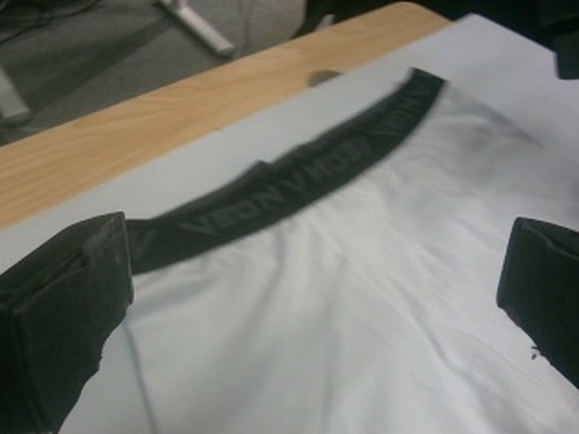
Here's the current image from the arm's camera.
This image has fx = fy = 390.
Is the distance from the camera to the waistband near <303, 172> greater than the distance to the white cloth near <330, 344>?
yes
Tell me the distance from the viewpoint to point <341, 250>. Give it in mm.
253 mm
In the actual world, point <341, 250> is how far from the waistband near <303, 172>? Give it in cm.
6.6 cm
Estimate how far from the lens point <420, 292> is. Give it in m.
0.241 m
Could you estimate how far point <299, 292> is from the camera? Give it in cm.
23.1 cm
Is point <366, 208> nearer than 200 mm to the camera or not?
no
